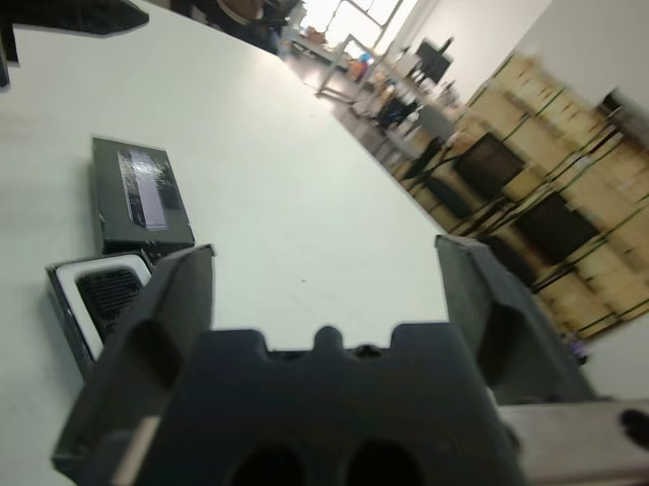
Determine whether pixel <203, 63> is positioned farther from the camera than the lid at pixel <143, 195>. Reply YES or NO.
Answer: YES.
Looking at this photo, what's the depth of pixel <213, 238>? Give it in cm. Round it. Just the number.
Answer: 26
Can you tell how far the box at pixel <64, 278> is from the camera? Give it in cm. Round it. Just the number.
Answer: 16
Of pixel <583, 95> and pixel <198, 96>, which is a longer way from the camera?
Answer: pixel <583, 95>
